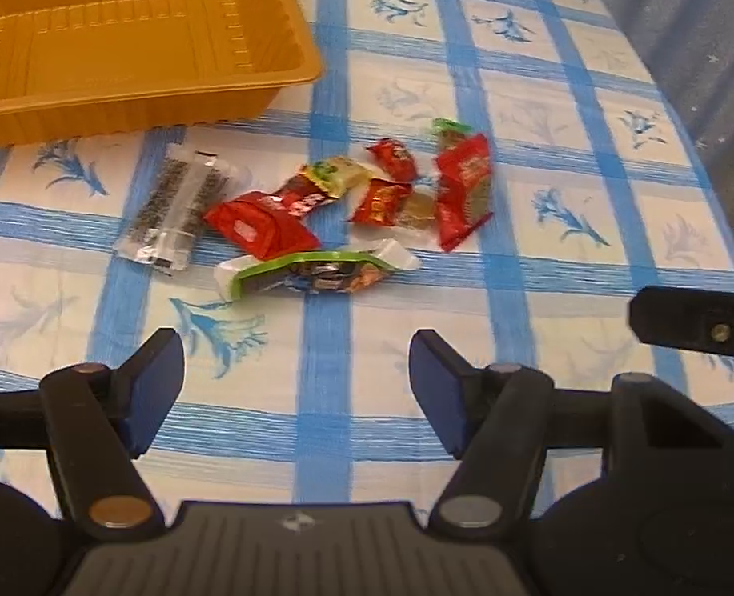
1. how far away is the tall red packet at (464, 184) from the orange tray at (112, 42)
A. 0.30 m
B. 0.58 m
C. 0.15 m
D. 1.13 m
A
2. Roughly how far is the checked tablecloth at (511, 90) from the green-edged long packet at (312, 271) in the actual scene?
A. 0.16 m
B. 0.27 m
B
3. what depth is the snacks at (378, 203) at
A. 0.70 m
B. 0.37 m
B
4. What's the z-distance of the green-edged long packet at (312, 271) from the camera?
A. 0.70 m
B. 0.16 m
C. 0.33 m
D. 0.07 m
C
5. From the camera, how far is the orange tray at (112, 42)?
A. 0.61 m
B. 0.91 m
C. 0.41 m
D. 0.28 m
C
